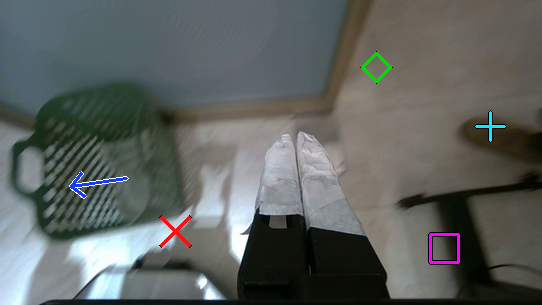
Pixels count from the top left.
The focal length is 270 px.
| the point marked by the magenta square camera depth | 79 centimetres. |
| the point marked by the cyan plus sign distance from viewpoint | 83 centimetres. |
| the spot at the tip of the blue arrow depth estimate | 74 centimetres. |
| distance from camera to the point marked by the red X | 87 centimetres. |
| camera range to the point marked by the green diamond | 95 centimetres. |
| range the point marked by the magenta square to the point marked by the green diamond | 62 centimetres. |
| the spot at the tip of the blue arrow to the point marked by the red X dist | 32 centimetres. |
